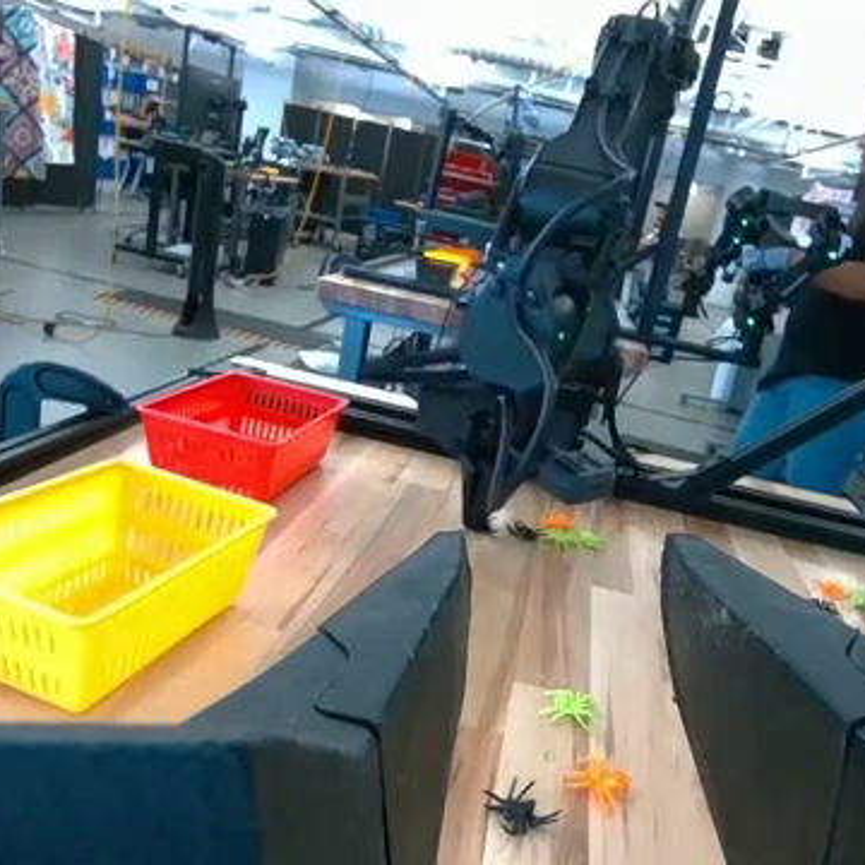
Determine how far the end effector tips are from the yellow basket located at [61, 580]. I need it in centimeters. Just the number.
41.0
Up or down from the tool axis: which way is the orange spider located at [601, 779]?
down
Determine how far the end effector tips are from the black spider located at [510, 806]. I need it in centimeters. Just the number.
27.8
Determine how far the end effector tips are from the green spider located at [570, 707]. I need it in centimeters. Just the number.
34.1
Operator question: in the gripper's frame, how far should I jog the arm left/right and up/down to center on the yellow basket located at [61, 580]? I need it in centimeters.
25.4 to the left and 16.3 down
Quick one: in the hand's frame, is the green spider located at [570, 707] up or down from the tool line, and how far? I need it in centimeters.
22.7 down
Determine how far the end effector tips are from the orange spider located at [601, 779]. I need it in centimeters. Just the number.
30.4
